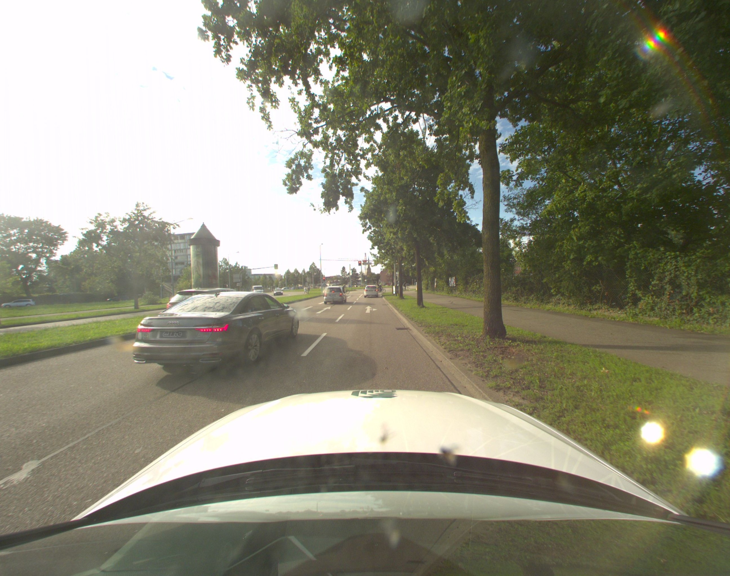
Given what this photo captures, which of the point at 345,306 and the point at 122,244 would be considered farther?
the point at 122,244

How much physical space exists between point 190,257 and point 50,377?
12.5 meters

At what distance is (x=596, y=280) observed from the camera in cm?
1024

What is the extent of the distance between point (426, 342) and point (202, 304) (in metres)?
5.10

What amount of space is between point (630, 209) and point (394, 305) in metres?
13.2

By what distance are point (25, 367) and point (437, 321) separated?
10576 mm

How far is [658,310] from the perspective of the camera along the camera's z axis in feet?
24.9

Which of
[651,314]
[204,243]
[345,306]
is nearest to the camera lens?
[651,314]

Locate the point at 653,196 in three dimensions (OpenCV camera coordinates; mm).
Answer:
(8219, -2586, 7924)

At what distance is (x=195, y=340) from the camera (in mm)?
4232

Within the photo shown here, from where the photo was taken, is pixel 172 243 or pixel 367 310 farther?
pixel 172 243

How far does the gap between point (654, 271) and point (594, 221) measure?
95.0 inches

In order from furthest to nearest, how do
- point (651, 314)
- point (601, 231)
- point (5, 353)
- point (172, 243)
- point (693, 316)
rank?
1. point (172, 243)
2. point (601, 231)
3. point (651, 314)
4. point (693, 316)
5. point (5, 353)

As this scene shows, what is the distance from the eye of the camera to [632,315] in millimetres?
8168

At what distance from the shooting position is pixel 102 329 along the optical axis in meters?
9.58

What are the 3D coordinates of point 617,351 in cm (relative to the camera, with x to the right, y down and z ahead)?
(480, 125, 529)

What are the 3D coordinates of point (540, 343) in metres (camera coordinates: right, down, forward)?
(3.81, 1.26, 6.11)

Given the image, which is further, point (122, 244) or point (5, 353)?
point (122, 244)

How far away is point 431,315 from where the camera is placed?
1218 cm

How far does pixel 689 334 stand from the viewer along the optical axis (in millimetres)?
6100

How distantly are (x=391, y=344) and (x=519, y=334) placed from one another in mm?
3372

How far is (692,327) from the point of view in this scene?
657cm

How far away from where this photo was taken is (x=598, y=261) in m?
9.42
